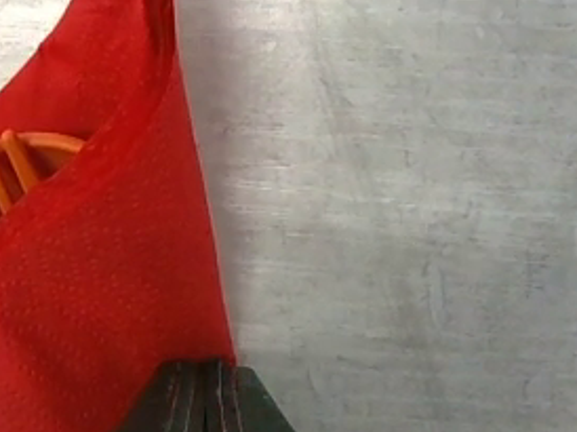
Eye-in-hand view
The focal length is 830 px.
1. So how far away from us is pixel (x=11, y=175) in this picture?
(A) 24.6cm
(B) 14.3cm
B
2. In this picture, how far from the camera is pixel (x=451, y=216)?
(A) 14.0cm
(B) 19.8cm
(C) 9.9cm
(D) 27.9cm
A
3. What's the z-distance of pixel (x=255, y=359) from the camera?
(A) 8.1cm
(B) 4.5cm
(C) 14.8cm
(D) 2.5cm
C
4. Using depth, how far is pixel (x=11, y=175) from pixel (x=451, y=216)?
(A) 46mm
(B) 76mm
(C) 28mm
B
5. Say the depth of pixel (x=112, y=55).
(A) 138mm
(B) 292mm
A
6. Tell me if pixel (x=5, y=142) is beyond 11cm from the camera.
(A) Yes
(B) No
A
